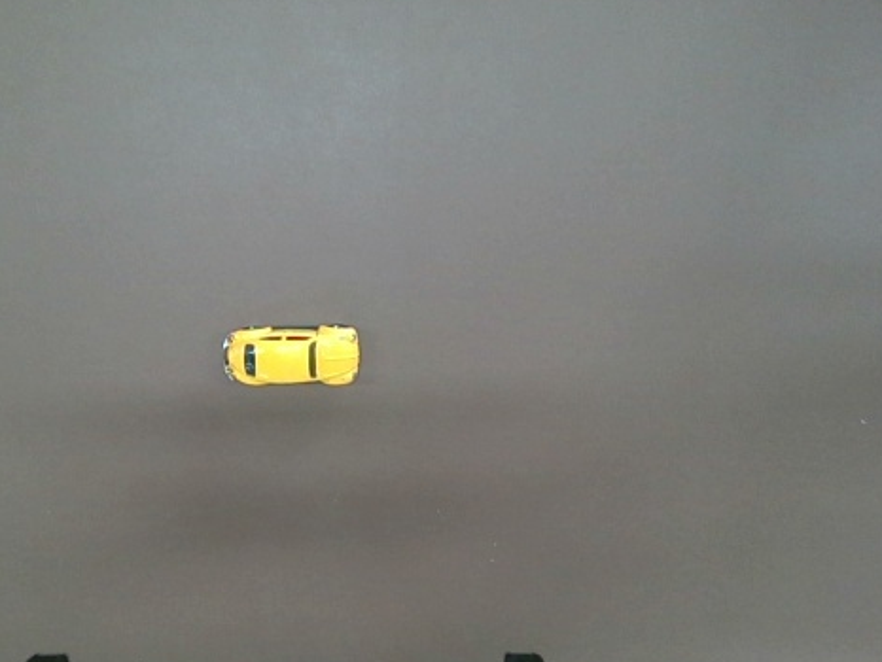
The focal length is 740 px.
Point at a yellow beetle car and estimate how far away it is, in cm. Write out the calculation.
Pixel: (264, 356)
Opposite edges: (224, 355), (358, 355)
Apparent size = 358 − 224 = 134 px
True size ≈ 10.8 cm
Depth = focal length × true size / apparent size = 740 × 10.8 / 134 = 59.6 cm
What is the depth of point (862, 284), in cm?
61.1
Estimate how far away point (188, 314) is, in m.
0.601
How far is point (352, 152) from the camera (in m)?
0.576
